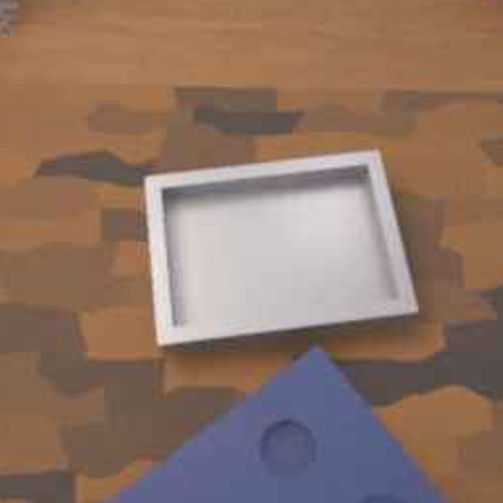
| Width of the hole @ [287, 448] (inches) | 1.1 |
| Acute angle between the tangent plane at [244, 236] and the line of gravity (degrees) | 90 |
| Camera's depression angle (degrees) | 67 |
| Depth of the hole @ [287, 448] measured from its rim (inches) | 0.2 |
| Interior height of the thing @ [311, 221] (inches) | 0.6 |
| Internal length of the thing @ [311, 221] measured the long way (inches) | 4.9 |
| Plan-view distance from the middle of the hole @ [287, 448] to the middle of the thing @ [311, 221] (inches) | 4.4 |
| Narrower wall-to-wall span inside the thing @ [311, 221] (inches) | 3.4 |
